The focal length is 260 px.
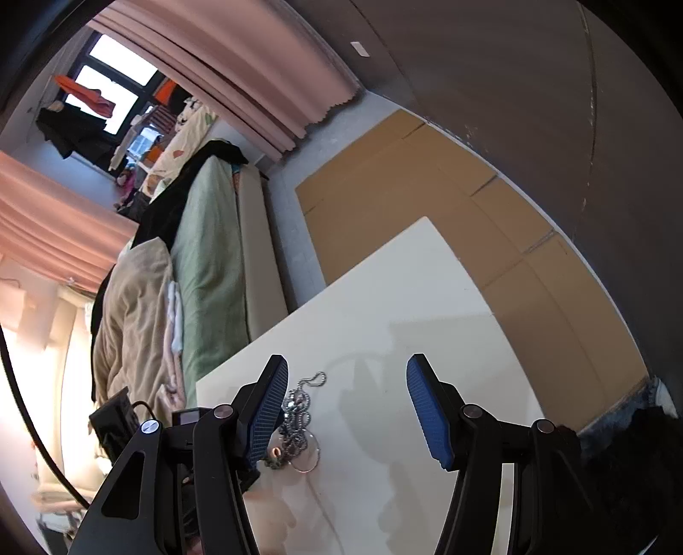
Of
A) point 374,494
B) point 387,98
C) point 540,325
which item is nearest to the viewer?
point 374,494

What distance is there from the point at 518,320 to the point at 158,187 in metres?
1.653

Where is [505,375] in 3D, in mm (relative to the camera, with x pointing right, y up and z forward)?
(111, -57, 152)

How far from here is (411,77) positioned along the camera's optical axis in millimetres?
656

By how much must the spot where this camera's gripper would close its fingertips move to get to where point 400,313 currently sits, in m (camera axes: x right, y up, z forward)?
(0.045, 0.020, 0.090)

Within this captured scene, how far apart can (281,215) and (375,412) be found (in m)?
1.169

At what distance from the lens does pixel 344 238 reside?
3.020 ft

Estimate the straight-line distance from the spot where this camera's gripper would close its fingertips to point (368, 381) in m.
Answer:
0.097

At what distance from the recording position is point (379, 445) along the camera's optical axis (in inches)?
7.49

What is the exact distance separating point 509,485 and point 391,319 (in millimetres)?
170

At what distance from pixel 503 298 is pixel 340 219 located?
64.5 centimetres

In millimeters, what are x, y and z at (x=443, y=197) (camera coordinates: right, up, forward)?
(303, 298, 734)

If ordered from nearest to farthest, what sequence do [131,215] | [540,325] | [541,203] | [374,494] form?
[374,494], [540,325], [541,203], [131,215]

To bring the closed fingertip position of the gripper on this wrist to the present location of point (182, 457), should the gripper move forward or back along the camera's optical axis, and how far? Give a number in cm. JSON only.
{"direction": "back", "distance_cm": 7.2}

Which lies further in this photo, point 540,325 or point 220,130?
point 220,130

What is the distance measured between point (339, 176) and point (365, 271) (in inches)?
37.09

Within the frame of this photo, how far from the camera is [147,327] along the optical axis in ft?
1.651

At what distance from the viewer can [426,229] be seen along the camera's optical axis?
22.7 cm

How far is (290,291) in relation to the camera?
0.986 m

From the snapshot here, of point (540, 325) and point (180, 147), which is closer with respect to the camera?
point (540, 325)

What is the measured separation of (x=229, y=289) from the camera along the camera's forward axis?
63.3 cm

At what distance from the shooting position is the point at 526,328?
1.616 feet

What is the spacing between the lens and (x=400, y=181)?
0.854m

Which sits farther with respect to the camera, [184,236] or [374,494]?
[184,236]

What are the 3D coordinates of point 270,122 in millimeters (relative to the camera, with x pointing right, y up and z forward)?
(-403, 928, 1163)

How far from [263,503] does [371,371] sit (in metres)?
0.221

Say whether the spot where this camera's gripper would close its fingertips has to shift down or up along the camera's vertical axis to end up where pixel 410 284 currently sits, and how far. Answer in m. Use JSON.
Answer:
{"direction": "up", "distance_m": 0.044}
